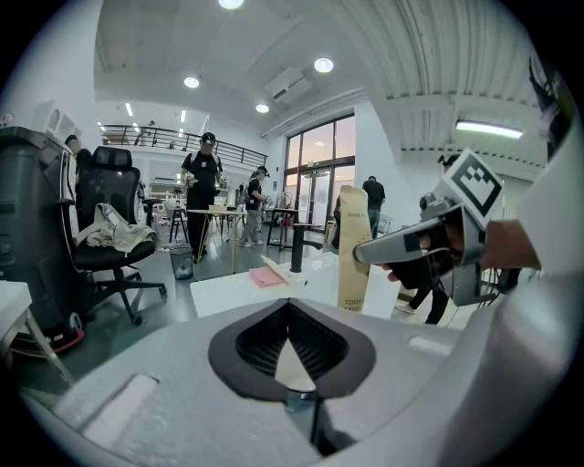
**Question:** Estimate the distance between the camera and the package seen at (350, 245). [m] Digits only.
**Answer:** 0.18

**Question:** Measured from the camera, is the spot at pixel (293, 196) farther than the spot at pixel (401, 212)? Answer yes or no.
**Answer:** Yes

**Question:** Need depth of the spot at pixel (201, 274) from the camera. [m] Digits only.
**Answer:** 1.26

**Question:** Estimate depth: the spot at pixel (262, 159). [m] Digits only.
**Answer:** 5.88

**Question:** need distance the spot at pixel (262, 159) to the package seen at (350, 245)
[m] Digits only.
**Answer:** 6.77

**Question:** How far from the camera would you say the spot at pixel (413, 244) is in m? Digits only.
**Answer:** 0.11

